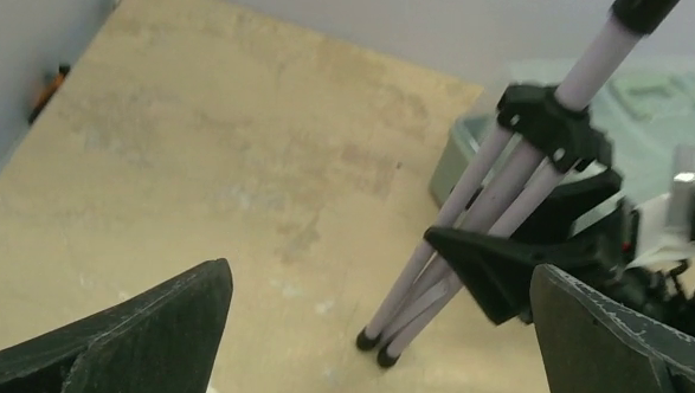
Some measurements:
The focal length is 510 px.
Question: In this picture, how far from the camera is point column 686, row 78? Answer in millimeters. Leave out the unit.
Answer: 629

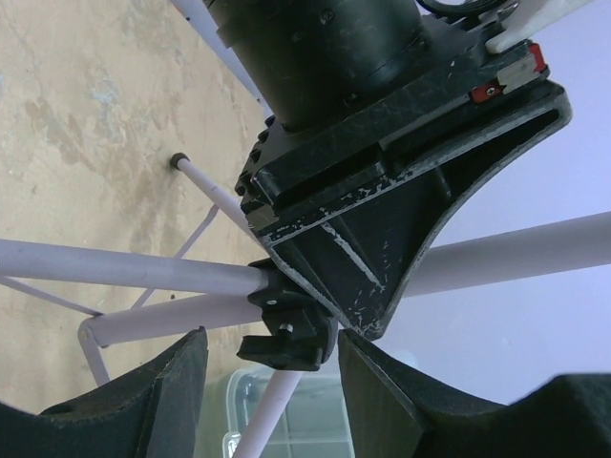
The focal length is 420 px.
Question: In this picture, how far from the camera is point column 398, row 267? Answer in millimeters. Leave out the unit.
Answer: 162

